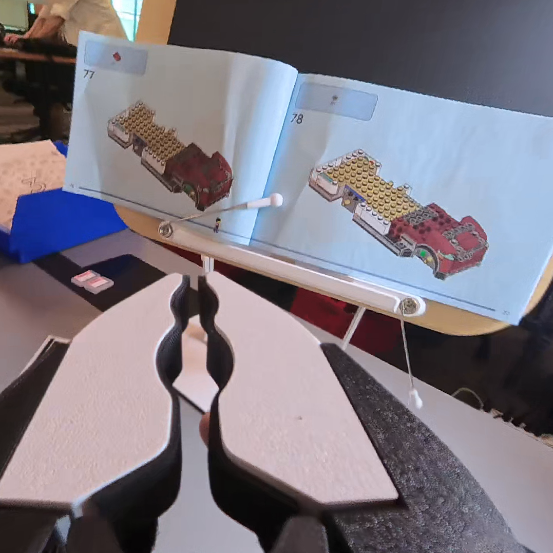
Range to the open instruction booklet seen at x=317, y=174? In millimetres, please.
Approximately 313 millimetres.
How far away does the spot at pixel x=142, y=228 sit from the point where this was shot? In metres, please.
Looks like 0.354 metres.
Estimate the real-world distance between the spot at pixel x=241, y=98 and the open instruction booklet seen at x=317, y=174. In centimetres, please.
7.7 centimetres
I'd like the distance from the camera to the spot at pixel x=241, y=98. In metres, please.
Close to 0.307 metres.
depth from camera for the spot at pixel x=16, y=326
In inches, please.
Close to 16.0 inches.
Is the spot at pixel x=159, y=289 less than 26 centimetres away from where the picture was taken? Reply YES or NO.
YES.
